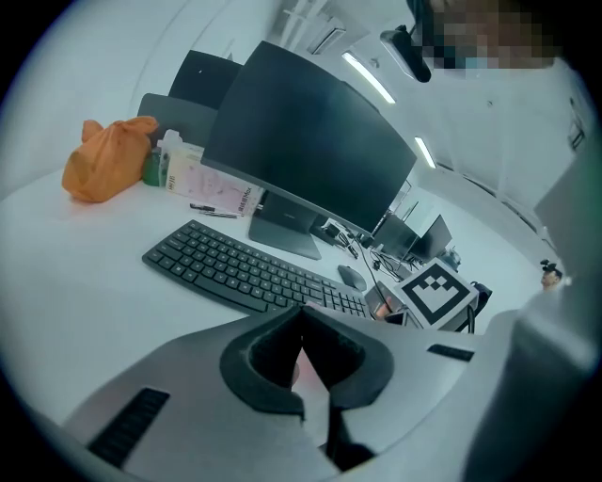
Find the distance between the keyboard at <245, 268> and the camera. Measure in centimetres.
Approx. 22cm.
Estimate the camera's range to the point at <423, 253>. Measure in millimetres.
Approx. 984mm.
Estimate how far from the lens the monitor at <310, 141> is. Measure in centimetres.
Approx. 29cm.
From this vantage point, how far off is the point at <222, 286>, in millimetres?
Approx. 177mm.
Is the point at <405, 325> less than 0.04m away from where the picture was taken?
No.
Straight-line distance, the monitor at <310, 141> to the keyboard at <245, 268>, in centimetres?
Approx. 30cm.
